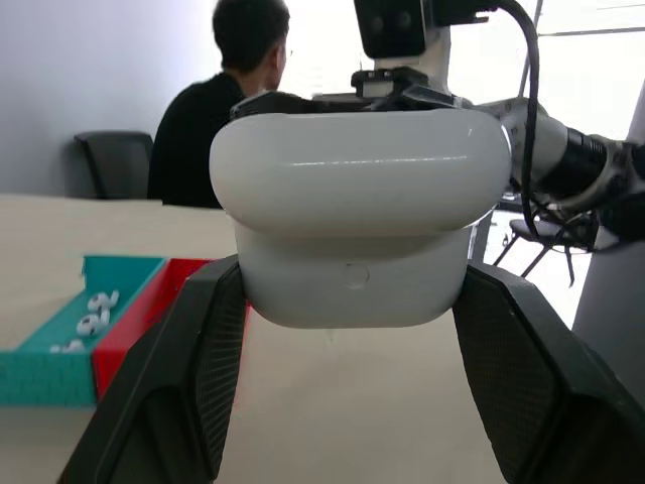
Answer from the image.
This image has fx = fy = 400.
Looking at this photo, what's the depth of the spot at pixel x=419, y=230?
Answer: Roughly 0.073 m from the viewpoint.
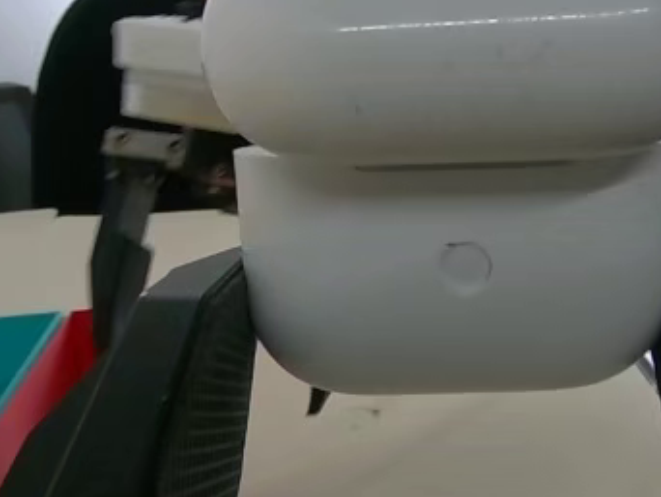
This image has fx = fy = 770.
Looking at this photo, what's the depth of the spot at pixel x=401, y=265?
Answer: Roughly 0.084 m from the viewpoint.
